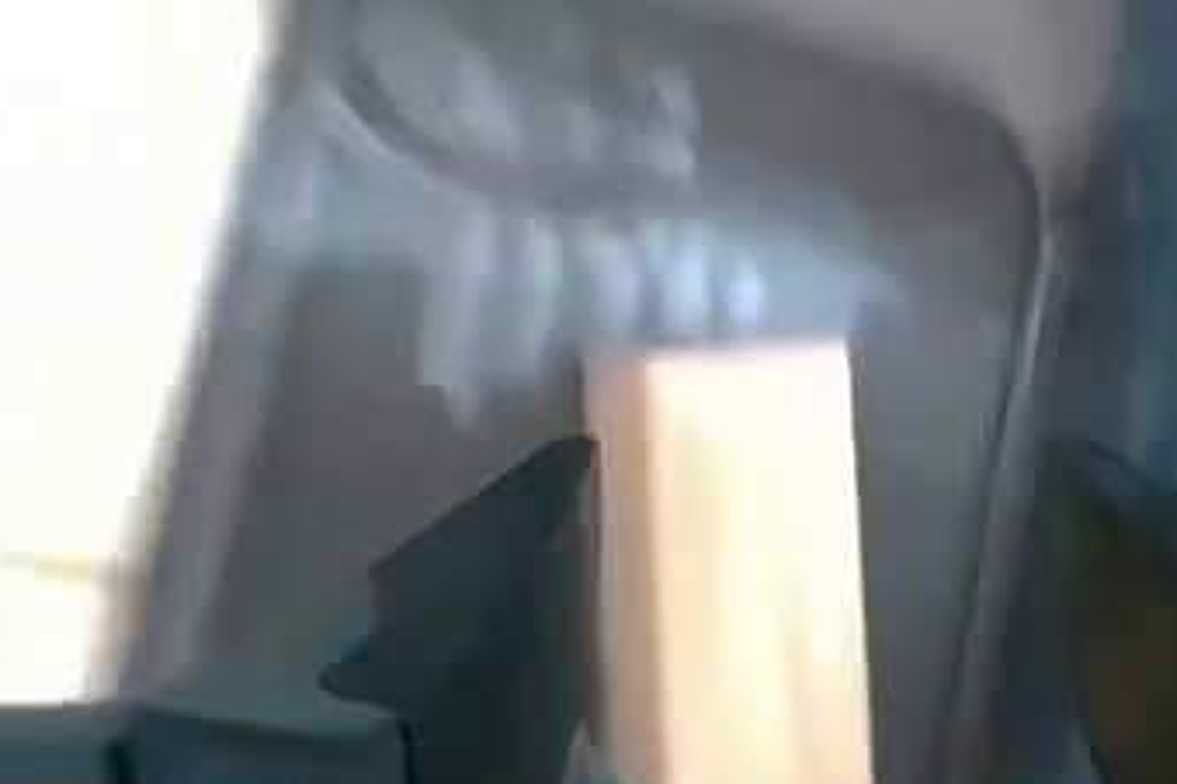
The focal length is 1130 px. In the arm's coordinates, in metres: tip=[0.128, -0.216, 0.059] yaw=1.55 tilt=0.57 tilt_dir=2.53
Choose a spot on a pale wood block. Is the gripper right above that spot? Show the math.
Pale wood block: pixel (737, 667)
Going straight down, the gripper lands at: (712, 467)
Offset right in the picture: about 0.003 m
Offset up in the picture: about -0.024 m
Picture right, in the arm's axes = (cos(yaw), sin(yaw)) = (cos(1.55), sin(1.55)) = (0.021, 1.000)
Picture up, in the arm's axes = (-sin(yaw), cos(yaw)) = (-1.000, 0.021)
Move = offset right * picture right + offset up * picture up = 0.003 * (0.021, 1.000) + (-0.024) * (-1.000, 0.021) = (0.024, 0.002) m
Target = tip + move = (0.128, -0.216) + (0.024, 0.002) = (0.152, -0.214) m
Distance to move = sqrt(0.024^2 + 0.002^2) = 0.024 m
Lined up (within 0.02 m)? 0.024 >= 0.02, so no
